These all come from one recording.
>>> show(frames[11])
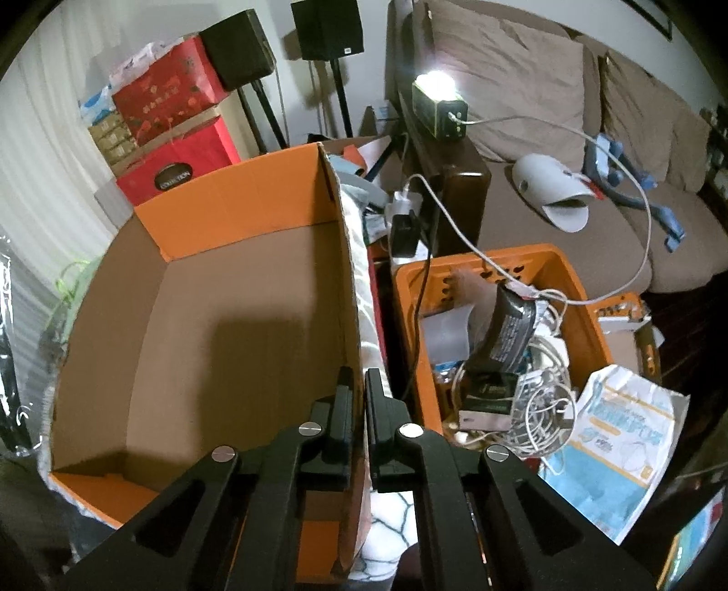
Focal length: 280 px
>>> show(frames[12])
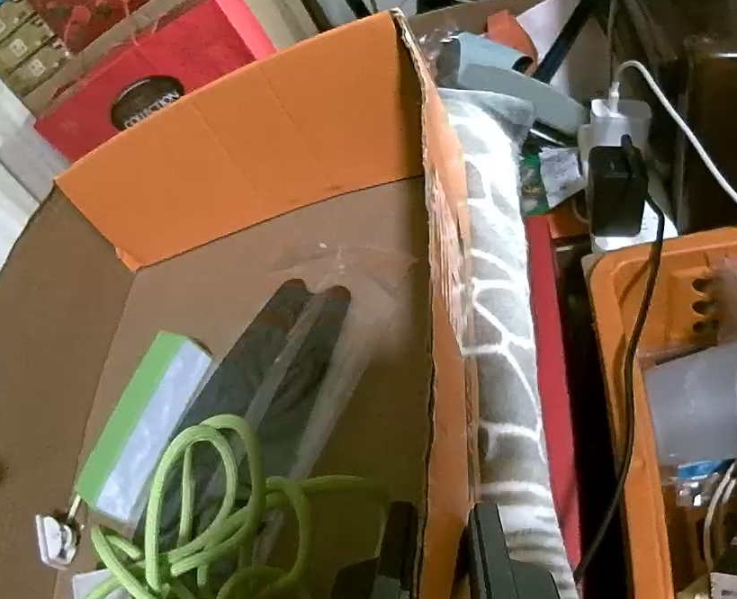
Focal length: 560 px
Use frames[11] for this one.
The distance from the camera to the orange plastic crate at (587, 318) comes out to 258 mm.
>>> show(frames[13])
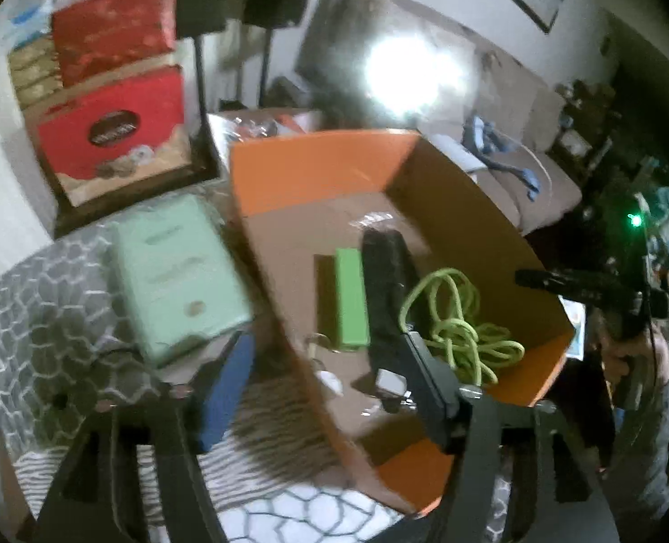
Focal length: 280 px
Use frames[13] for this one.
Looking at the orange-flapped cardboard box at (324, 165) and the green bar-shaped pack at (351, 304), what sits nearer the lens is the green bar-shaped pack.
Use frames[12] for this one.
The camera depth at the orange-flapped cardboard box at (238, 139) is 287 mm.
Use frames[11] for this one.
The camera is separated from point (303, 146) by 227 mm.
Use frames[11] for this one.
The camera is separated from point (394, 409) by 93 mm.
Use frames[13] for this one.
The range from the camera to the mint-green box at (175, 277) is 159 mm.
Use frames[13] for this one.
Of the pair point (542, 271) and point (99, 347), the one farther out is point (542, 271).
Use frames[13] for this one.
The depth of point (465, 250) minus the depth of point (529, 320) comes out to 64 mm.
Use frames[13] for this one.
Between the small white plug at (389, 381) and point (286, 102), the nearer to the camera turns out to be the small white plug at (389, 381).
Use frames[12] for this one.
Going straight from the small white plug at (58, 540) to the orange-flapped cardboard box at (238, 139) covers 231 mm.
